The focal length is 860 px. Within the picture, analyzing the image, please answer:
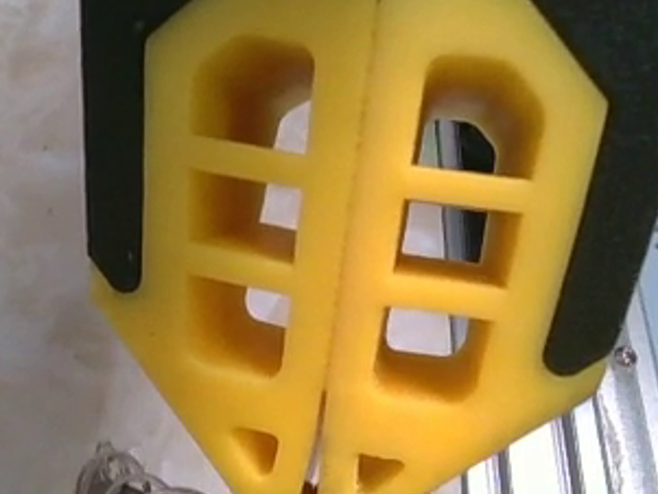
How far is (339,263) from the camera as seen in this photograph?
0.080 metres

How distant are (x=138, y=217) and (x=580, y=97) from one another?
0.136 ft

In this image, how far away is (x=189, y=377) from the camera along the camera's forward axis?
8.9 centimetres

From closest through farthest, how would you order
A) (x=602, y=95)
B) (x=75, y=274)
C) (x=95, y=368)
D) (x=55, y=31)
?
(x=602, y=95), (x=95, y=368), (x=75, y=274), (x=55, y=31)

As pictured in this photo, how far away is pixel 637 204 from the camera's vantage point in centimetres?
7.4

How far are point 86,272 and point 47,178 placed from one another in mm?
71

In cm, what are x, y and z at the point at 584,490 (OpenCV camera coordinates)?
(10.6, 10.2, 36.7)

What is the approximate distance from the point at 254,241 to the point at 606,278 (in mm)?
33

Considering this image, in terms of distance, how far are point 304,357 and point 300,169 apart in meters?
0.019

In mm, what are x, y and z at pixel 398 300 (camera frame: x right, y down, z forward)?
(6, 5, 81)

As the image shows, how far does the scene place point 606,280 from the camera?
0.077 meters

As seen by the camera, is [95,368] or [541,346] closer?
[541,346]

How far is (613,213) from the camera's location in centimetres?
7.5

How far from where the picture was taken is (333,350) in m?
0.084

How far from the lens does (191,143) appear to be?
0.078 metres

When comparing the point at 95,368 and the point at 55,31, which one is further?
the point at 55,31

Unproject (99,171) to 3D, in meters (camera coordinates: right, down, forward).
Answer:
(-0.022, -0.007, 0.081)

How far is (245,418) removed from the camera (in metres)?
0.089

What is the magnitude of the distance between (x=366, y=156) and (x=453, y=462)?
0.033 m

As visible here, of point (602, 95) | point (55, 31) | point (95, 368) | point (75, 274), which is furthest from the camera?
point (55, 31)

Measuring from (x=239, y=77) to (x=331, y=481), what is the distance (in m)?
0.043

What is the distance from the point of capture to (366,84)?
0.242 ft

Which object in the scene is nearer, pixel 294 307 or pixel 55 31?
pixel 294 307
